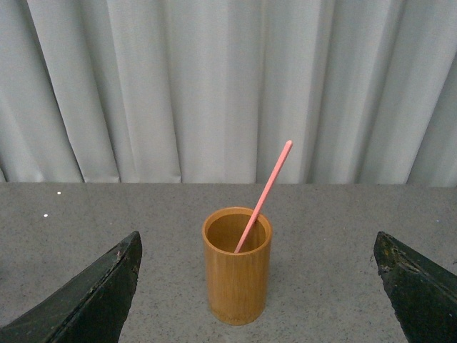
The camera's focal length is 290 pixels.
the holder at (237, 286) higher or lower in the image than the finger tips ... lower
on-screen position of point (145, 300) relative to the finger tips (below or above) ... below
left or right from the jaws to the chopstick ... right
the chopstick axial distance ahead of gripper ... 21cm
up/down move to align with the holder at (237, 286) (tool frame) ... 20cm down
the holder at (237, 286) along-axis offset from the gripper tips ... 14cm
